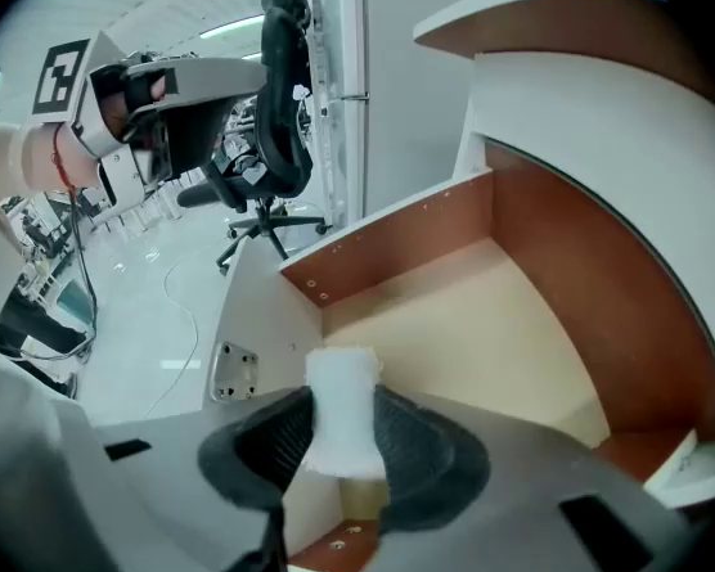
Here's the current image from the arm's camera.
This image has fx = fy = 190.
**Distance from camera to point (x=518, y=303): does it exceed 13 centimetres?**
yes

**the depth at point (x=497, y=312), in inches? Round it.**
7 inches

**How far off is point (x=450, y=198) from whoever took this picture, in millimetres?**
194 millimetres

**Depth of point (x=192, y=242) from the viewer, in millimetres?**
1141 millimetres

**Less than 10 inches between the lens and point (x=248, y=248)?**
yes

